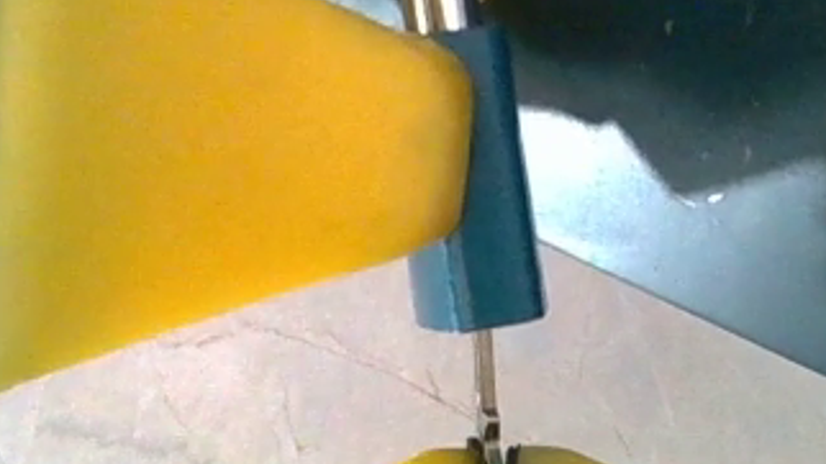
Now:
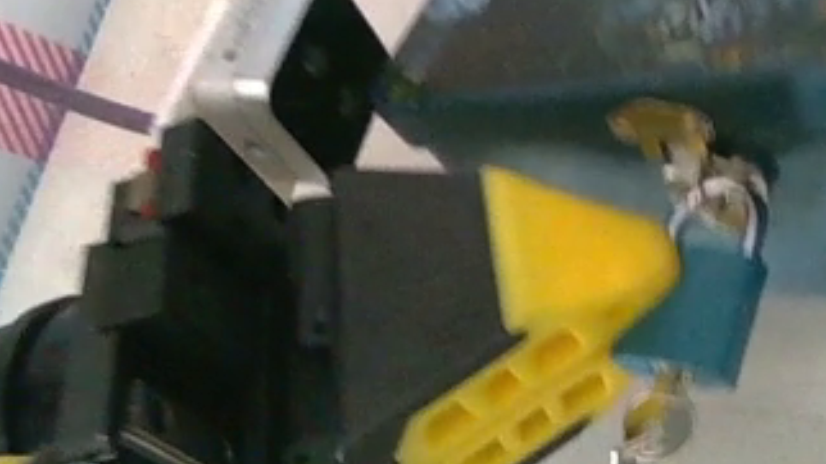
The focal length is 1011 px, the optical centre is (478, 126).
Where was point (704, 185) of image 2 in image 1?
moved
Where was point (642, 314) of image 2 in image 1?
moved
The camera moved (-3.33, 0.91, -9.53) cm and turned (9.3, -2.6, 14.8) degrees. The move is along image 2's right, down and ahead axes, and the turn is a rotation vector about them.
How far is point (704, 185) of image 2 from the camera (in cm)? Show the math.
Match in image 1: it moved, so can't triangulate
Depth by eye ≈ 19.5 cm
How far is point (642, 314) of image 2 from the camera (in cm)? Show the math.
Match in image 1: it moved, so can't triangulate
Depth by eye ≈ 18.7 cm
